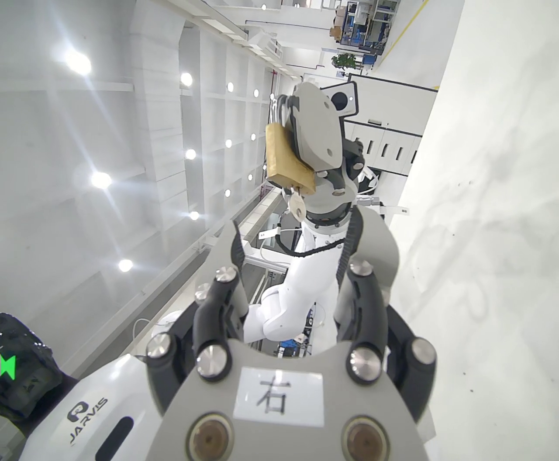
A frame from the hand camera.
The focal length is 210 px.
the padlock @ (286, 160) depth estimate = 0.12 m
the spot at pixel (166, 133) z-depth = 3.87 m
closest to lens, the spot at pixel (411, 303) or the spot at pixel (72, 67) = the spot at pixel (411, 303)
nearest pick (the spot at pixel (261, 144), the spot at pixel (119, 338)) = the spot at pixel (119, 338)
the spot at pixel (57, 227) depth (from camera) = 2.83 m
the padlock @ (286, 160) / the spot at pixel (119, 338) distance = 5.12 m
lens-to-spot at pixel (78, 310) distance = 3.29 m
